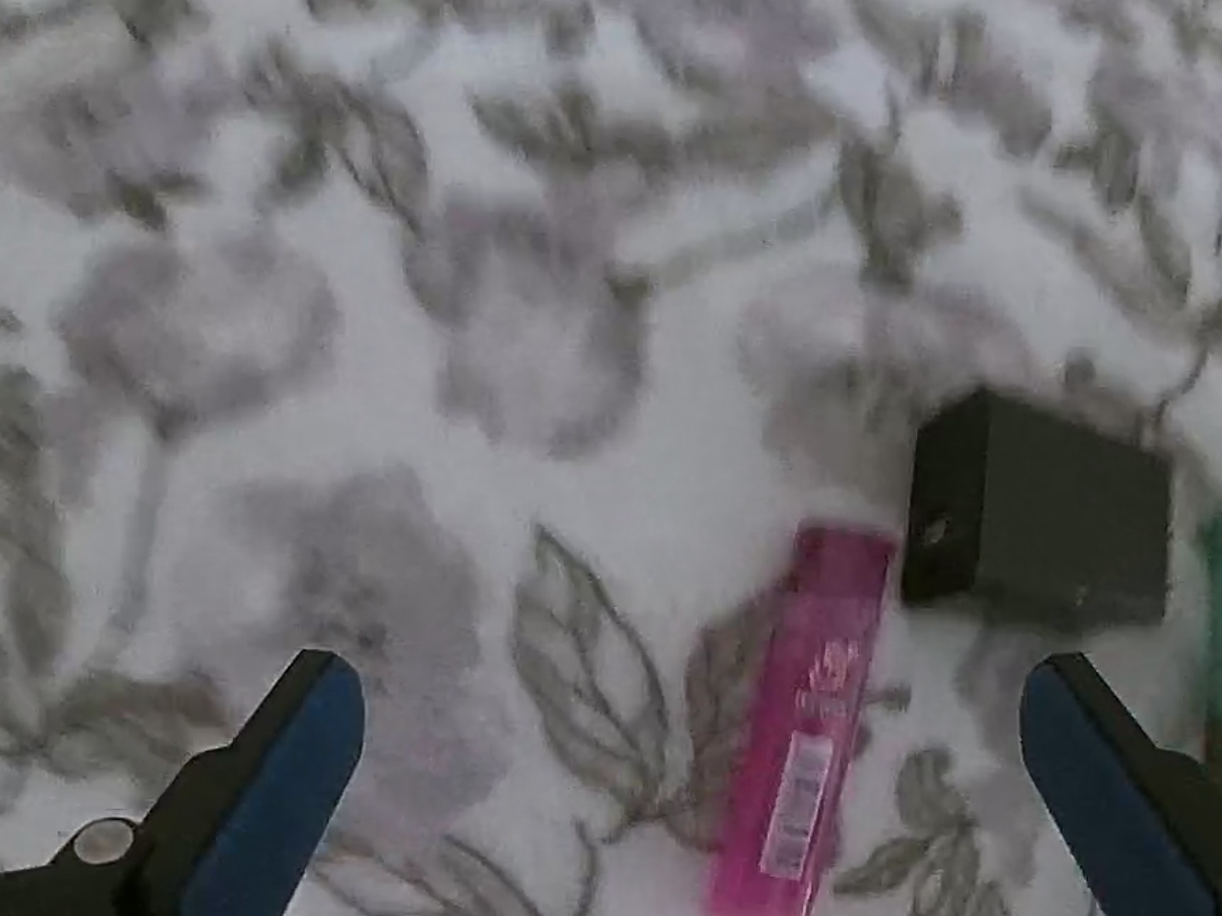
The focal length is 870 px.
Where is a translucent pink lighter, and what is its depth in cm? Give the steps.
Position in the image: (803, 712)
Endpoints: (748, 718), (853, 743)
Apparent span = √((853 − 748)² + (743 − 718)²) = 108 px
Real span ≈ 2.0 cm
Depth = focal length × real span ÷ apparent span = 870 × 2.0 ÷ 108 = 16.1 cm
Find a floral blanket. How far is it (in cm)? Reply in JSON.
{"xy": [192, 189], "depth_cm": 17.5}
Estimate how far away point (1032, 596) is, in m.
0.15
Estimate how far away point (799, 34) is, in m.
0.22
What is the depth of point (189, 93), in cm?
18.1
